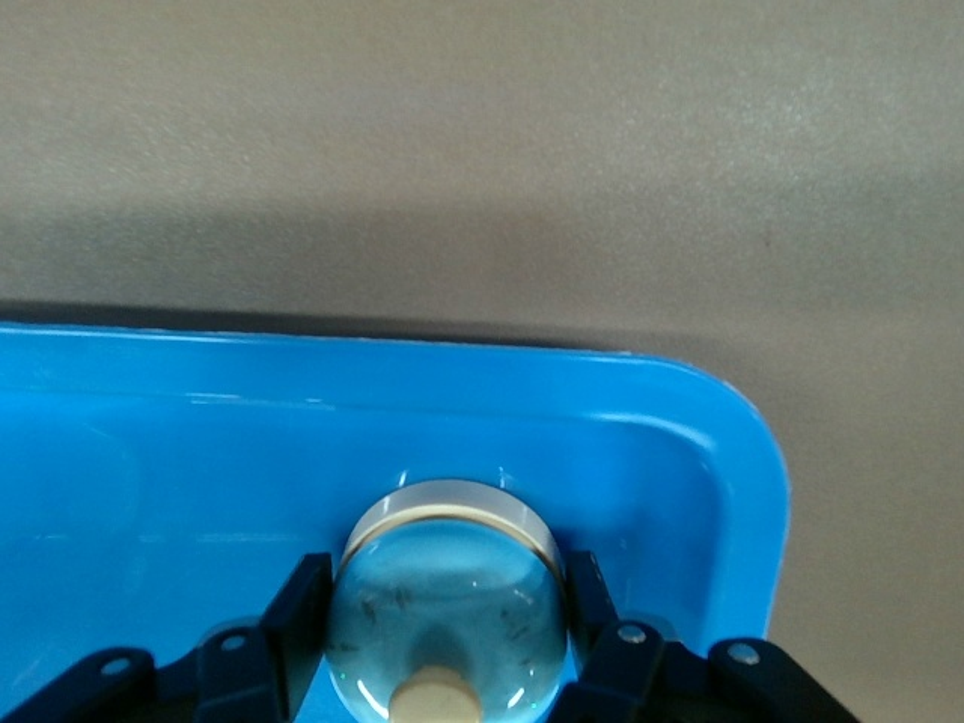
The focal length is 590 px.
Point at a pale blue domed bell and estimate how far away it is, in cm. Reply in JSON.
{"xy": [449, 624], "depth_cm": 12.0}
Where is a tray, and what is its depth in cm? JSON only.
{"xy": [723, 414], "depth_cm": 11.7}
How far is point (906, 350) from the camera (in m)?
0.145
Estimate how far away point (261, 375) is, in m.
0.120
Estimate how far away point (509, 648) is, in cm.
12.1
